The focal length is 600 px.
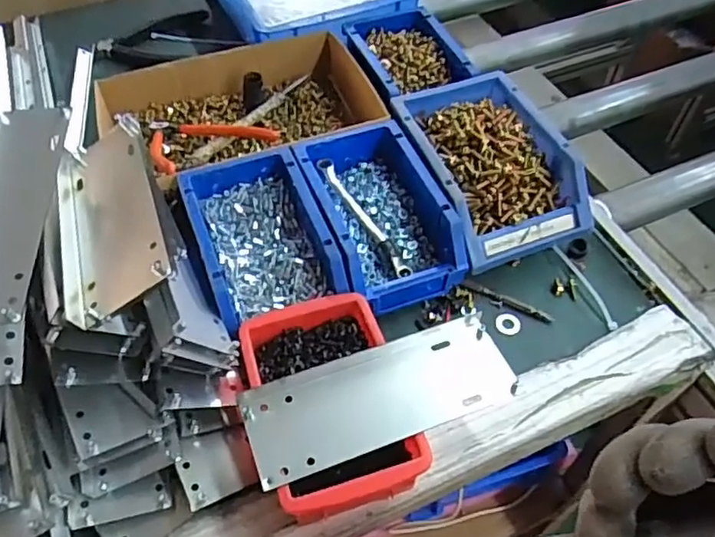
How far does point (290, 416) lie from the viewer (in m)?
0.39

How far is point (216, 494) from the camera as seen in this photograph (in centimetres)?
40.2

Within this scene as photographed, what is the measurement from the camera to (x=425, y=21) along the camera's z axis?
66.9 centimetres

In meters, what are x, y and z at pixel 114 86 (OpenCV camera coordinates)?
(-0.249, -0.187, 0.612)

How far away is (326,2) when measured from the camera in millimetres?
736

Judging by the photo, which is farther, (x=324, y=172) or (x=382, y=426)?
(x=324, y=172)

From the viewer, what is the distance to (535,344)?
49.3 cm

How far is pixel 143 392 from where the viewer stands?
40.9 cm

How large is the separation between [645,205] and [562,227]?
0.640 feet

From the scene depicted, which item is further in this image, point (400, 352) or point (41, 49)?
point (41, 49)

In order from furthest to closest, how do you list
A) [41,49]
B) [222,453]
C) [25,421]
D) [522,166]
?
[41,49] → [522,166] → [222,453] → [25,421]

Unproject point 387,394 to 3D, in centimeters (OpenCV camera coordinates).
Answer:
(1.9, 8.3, 39.4)

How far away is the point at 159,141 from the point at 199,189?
3.31 inches

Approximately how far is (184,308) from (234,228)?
11.3cm

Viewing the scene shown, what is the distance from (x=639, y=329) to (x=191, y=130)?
0.47 meters

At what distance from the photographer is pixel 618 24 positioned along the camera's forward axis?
34.18 inches

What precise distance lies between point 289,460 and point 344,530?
0.07 m

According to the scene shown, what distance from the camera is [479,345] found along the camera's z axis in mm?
426

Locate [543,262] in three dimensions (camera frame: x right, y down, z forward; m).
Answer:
(0.168, -0.005, 0.541)

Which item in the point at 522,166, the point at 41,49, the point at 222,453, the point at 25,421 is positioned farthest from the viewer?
the point at 41,49

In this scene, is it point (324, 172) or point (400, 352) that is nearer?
point (400, 352)

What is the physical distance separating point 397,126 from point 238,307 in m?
0.22

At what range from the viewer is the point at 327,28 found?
660 millimetres
